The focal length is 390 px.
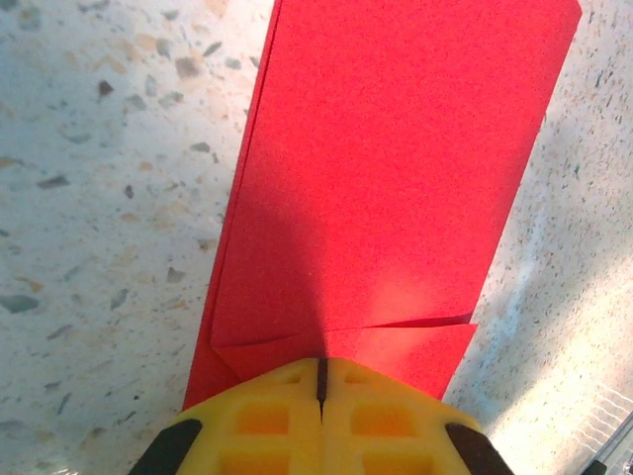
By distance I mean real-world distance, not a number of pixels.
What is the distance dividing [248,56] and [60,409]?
0.208ft

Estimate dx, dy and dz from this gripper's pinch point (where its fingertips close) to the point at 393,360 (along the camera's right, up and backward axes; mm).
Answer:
(21, -2, -18)

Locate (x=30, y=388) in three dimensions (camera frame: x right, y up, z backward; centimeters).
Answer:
(-4.3, -2.3, -5.7)

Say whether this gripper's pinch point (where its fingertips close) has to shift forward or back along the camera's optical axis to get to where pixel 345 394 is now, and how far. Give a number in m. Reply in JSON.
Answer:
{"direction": "back", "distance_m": 0.021}

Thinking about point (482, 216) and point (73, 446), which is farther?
point (482, 216)

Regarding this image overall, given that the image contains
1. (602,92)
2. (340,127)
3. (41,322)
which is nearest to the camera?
(41,322)

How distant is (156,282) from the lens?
63 millimetres

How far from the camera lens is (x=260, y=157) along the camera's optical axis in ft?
0.221

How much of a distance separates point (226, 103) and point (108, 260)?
0.099ft

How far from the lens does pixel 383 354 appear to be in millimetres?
107

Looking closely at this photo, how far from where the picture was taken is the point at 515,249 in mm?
137

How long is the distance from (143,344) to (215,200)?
28 mm

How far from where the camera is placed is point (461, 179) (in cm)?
10.4

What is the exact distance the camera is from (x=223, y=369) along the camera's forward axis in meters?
0.077

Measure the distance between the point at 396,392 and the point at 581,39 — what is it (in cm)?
12.3

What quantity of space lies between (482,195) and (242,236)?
0.076m

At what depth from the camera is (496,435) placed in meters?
0.186

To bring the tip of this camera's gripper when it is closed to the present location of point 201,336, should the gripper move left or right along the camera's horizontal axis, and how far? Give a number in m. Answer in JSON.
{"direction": "left", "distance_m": 0.023}

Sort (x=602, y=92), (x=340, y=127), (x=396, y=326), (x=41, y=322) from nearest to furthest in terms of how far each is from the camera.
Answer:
1. (x=41, y=322)
2. (x=340, y=127)
3. (x=396, y=326)
4. (x=602, y=92)

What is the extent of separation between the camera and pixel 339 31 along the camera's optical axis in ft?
0.225

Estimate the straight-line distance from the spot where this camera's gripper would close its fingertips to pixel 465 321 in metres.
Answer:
0.062

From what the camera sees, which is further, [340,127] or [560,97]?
[560,97]

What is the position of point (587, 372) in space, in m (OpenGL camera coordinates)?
(0.181, -0.091, -0.255)

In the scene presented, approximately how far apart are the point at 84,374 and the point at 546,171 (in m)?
0.144

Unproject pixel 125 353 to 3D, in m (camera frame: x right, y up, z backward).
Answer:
(-0.032, -0.020, -0.064)

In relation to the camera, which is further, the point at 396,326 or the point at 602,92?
the point at 602,92

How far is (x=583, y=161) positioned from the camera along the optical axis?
0.148m
